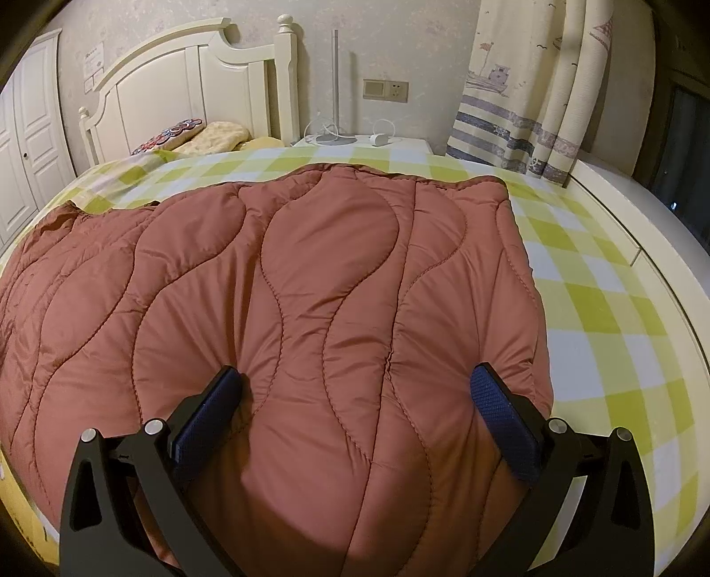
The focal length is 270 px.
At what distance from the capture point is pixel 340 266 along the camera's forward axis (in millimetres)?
128

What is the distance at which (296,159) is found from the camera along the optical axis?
1.223 ft

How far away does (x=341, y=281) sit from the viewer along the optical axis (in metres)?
0.123

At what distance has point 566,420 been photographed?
0.117 meters

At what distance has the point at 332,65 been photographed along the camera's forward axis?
785mm

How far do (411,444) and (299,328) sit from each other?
63mm

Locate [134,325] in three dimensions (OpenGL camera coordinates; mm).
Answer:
(-110, -15, -102)

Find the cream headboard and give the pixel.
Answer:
[186,75]

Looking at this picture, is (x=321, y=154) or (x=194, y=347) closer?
(x=194, y=347)

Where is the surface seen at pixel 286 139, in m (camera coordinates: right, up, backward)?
(-0.293, 0.648, -0.994)

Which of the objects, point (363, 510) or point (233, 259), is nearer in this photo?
point (363, 510)

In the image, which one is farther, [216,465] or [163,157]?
[163,157]

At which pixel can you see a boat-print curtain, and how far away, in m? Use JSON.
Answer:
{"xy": [532, 89], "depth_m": 0.389}

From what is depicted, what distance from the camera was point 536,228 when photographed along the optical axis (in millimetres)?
258

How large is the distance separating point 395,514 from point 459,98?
1.191 meters

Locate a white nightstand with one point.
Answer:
[368,143]

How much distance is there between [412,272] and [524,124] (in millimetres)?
636

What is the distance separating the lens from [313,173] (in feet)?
0.592

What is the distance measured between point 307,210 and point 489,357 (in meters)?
0.125

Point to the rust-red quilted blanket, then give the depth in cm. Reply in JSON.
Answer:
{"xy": [284, 275], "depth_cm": 12.7}

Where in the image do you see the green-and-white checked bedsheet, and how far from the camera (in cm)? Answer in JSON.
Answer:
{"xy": [590, 284], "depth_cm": 19.9}

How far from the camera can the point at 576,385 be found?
13.1cm

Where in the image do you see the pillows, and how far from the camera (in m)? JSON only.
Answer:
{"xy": [208, 135], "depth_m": 0.824}
